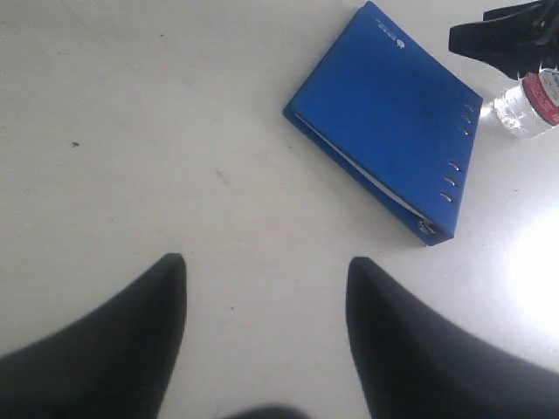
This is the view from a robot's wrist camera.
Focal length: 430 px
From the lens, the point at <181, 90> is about 26 centimeters away.
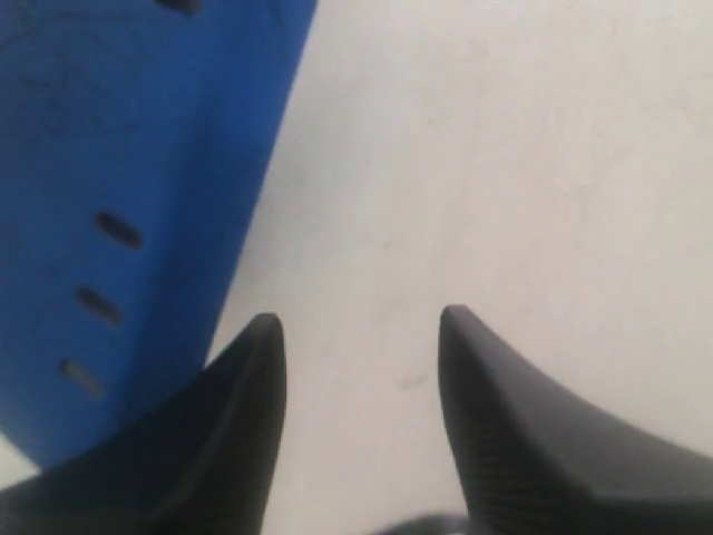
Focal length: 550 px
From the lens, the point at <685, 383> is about 19 centimeters away.
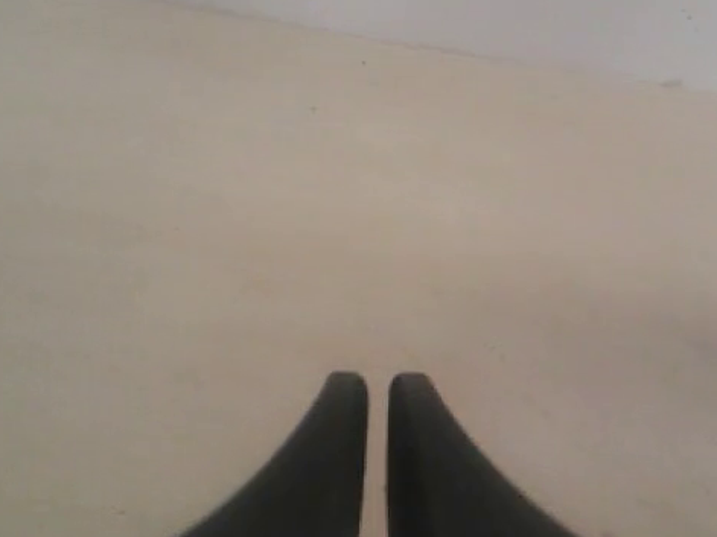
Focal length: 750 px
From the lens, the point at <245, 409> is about 33 centimeters away.
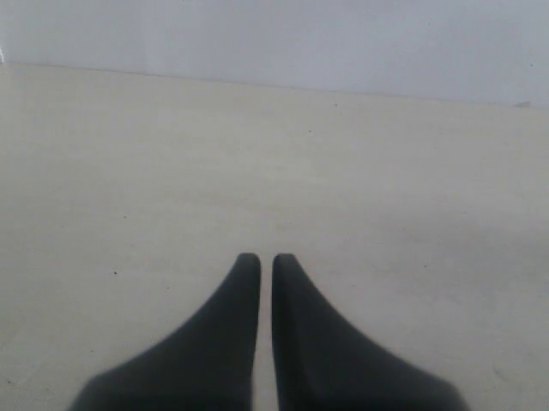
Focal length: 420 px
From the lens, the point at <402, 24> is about 59 centimeters away.
